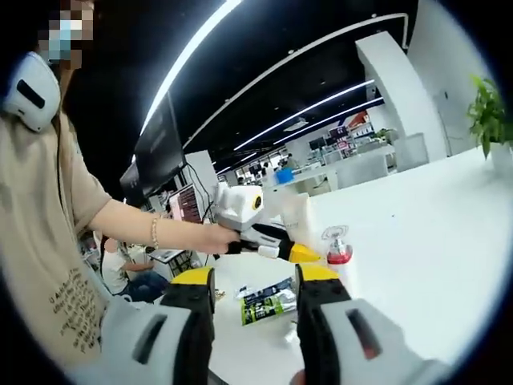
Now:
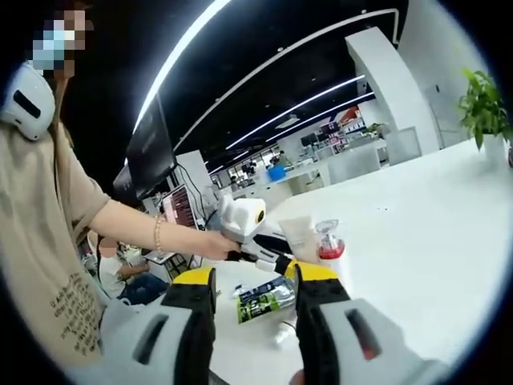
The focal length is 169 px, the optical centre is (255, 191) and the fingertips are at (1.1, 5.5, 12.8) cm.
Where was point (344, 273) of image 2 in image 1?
[351, 277]
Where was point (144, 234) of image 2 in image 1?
[144, 231]
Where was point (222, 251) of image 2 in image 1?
[222, 243]
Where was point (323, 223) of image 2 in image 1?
[333, 228]
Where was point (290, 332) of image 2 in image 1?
[293, 335]
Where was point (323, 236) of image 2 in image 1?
[332, 241]
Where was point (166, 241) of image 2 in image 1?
[164, 237]
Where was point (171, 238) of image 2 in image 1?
[169, 233]
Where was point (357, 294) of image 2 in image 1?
[360, 296]
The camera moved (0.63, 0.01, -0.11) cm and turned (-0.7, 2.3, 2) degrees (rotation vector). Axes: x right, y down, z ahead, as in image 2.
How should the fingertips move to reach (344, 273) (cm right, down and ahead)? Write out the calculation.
Same point in image 1: (351, 277)
Lens distortion: too large to triangulate
Depth by eye ≈ 21.5 cm
Right of the camera ≈ 14.0 cm
Down from the camera ≈ 12.7 cm
From the fingertips = (right, down, depth) - fingertips = (14.0, 12.7, 21.5) - (1.1, 5.5, 12.8) = (12.9, 7.2, 8.7) cm
Between the fingers? no
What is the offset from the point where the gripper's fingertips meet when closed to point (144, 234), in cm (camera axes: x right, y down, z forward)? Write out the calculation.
Same point in image 1: (144, 231)
Lens distortion: too large to triangulate
Depth by eye ≈ 25.0 cm
Right of the camera ≈ -19.9 cm
Down from the camera ≈ 7.7 cm
From the fingertips = (right, down, depth) - fingertips = (-19.9, 7.7, 25.0) - (1.1, 5.5, 12.8) = (-21.0, 2.2, 12.2) cm
Between the fingers? no
